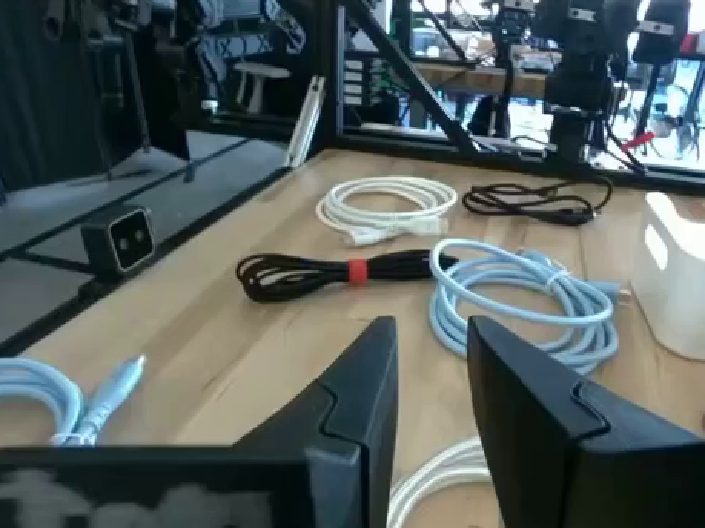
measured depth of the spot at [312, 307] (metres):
0.396
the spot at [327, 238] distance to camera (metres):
0.508
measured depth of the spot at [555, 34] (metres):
0.485
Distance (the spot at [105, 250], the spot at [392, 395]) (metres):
0.386
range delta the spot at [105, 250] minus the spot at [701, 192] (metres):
-0.228
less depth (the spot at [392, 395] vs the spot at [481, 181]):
spot at [392, 395]
